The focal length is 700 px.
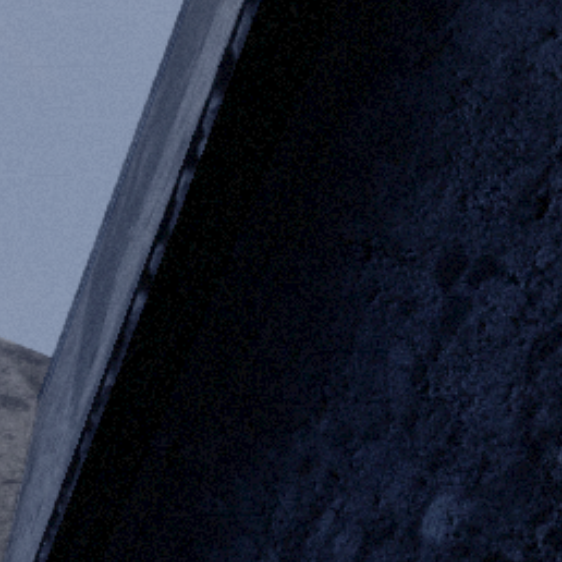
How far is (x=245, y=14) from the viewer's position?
2.22 meters

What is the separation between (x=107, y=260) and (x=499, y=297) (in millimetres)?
4775

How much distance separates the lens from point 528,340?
92.4 inches

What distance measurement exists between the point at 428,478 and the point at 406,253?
0.83 m

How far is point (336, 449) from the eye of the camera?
273cm

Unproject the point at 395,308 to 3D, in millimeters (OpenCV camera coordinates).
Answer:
(434, 105, 2618)

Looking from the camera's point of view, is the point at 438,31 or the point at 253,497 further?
the point at 253,497

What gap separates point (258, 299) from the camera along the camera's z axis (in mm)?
2960

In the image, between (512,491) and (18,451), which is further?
(18,451)

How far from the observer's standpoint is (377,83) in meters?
2.69

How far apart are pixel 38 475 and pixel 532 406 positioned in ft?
15.8

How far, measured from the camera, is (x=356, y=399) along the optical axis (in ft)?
8.84

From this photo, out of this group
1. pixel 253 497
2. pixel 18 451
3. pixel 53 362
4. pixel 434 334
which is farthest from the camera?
pixel 53 362

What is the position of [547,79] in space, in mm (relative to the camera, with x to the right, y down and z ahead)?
(903, -679, 2342)

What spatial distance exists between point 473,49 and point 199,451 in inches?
79.0

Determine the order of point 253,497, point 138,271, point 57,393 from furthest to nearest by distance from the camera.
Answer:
1. point 57,393
2. point 138,271
3. point 253,497

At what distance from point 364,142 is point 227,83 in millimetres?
680

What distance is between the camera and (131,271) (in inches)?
180

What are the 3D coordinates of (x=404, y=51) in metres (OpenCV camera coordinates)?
(0.47, -0.86, 2.63)

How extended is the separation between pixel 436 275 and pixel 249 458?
1131 mm

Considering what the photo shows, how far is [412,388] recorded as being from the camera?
2.57 meters

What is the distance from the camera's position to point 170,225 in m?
2.39

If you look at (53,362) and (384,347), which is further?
(53,362)
